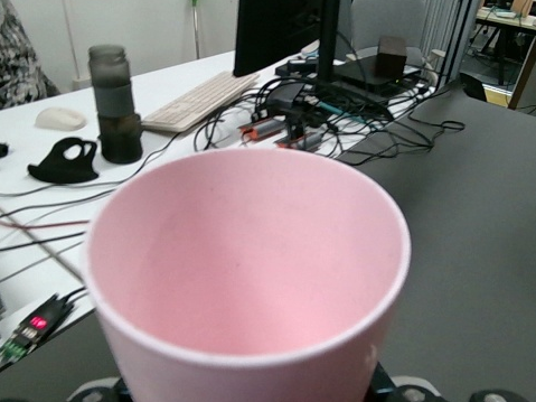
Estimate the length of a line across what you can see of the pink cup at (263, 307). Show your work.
True size ≈ 5.5 cm
Opposite edges: (95, 307), (392, 307)
Apparent size = 392 − 95 = 297 px
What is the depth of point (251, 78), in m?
1.241
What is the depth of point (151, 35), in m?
2.412
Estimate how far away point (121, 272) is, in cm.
10.2
